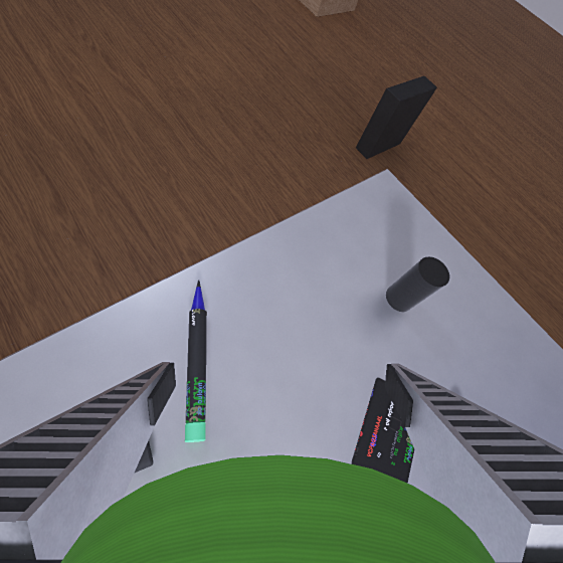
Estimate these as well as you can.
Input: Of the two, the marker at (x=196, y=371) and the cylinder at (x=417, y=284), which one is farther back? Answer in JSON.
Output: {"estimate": "cylinder"}
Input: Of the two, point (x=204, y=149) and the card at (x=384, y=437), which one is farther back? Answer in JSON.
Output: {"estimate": "point (x=204, y=149)"}
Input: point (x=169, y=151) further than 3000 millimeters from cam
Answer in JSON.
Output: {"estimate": false}
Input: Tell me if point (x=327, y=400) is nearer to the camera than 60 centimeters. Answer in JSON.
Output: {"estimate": true}
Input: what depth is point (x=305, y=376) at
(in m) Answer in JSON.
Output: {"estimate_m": 0.33}
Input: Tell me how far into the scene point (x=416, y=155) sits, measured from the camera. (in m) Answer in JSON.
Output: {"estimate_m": 1.95}
